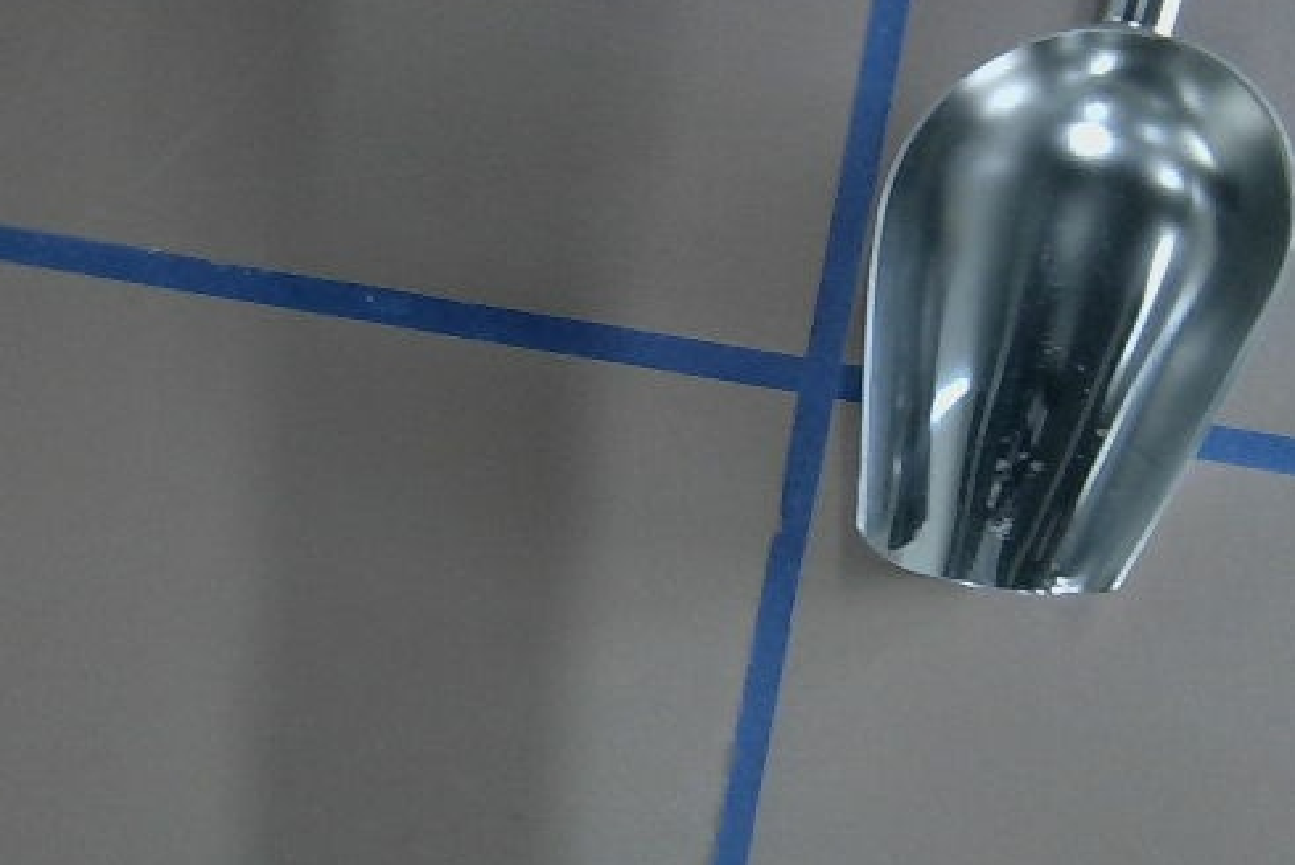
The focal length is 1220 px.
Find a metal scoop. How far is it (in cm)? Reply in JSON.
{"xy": [1084, 218], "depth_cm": 29.6}
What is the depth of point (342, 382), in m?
0.342
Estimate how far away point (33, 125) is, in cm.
33.9
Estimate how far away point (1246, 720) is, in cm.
34.1
